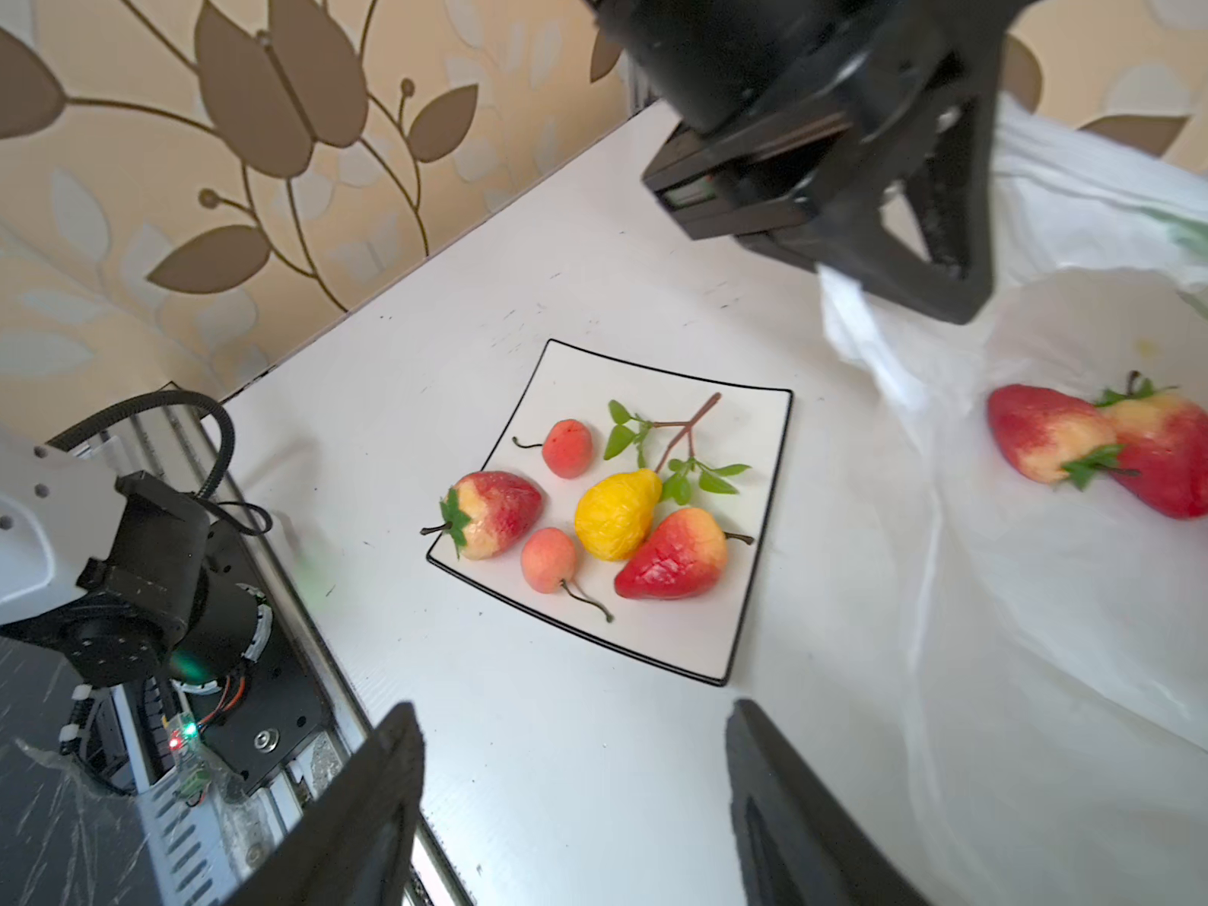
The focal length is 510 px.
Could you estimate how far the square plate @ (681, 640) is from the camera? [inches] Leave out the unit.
12.8
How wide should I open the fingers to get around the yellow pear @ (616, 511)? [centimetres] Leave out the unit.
5.0
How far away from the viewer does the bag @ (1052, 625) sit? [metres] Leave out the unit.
0.302
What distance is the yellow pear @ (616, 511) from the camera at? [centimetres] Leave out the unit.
32.8
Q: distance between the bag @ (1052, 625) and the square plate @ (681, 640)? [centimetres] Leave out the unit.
21.5
